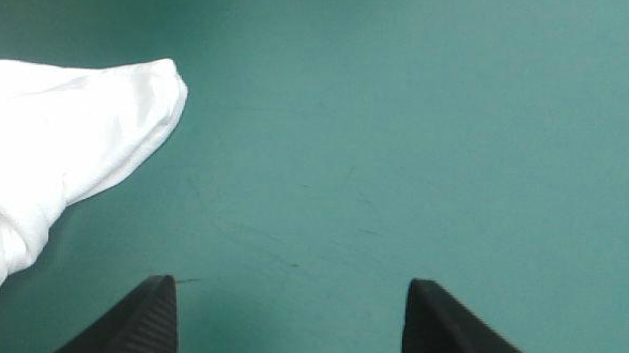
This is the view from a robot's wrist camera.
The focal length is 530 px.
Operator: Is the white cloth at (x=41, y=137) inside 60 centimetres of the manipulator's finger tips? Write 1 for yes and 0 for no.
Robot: 1
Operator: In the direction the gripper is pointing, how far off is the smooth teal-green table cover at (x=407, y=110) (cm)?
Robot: 29.1 centimetres
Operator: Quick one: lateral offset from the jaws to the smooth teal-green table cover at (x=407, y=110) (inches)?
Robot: right by 3.5 inches
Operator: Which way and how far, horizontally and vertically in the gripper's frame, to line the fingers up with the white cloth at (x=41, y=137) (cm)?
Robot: left by 16.2 centimetres, down by 2.6 centimetres
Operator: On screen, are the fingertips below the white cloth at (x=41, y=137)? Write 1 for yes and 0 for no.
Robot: 1
